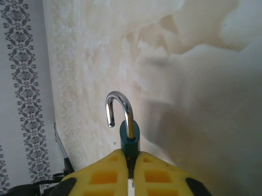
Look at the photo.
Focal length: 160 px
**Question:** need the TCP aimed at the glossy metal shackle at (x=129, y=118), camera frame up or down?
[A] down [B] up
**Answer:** B

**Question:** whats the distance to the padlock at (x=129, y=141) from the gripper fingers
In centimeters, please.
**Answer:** 1.5cm

